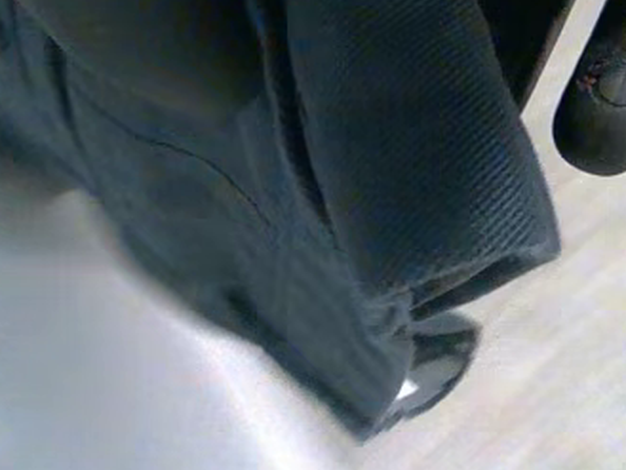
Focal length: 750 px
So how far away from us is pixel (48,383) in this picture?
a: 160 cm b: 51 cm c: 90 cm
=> b
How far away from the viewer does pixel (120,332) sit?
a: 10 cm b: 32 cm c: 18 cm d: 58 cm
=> d
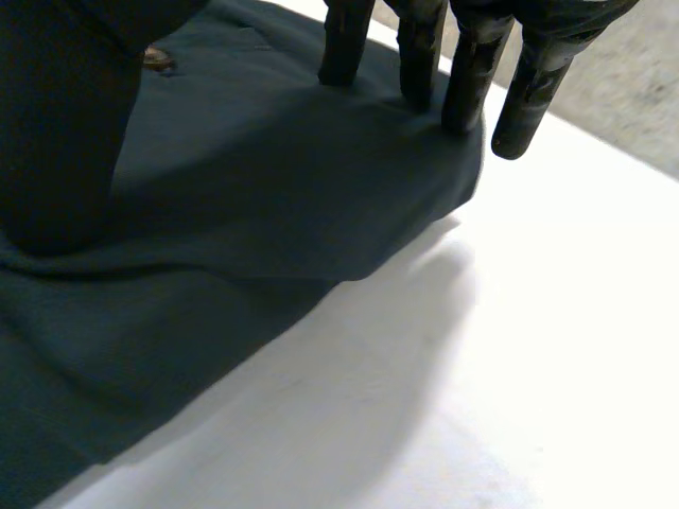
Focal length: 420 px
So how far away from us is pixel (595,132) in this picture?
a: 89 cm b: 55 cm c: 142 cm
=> b
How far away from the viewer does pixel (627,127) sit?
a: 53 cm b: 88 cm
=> a
